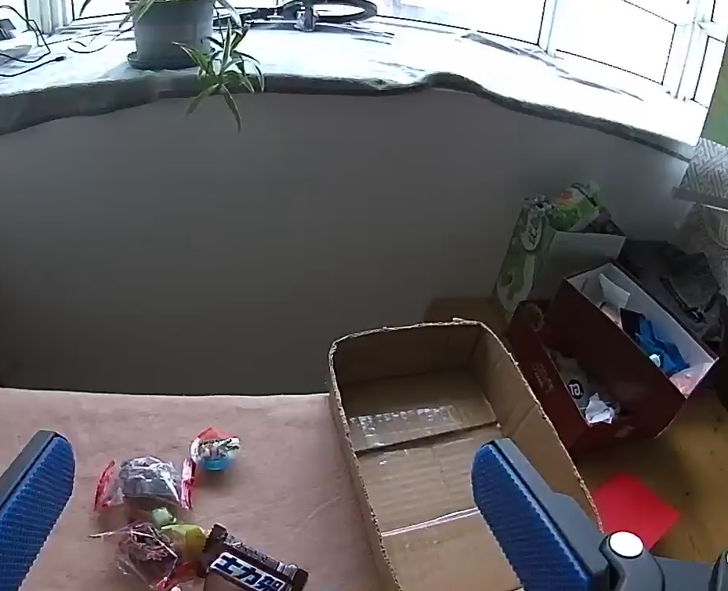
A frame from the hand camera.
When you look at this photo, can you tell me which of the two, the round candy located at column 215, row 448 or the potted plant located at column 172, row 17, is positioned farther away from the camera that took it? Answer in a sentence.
As for the round candy located at column 215, row 448 and the potted plant located at column 172, row 17, the farther away is the potted plant.
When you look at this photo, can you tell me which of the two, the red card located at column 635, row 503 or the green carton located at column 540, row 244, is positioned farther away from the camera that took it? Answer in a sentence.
As for the red card located at column 635, row 503 and the green carton located at column 540, row 244, the farther away is the green carton.
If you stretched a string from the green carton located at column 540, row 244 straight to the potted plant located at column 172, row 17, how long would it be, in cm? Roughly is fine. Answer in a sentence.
The actual distance between the green carton located at column 540, row 244 and the potted plant located at column 172, row 17 is close to 73 cm.
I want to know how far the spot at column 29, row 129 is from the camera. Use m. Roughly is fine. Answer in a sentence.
From where the picture was taken, the spot at column 29, row 129 is about 0.59 m away.
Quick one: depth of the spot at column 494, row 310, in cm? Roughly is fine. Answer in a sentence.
Measured from the camera, the spot at column 494, row 310 is 101 cm away.
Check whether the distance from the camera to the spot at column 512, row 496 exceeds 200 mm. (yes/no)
No.
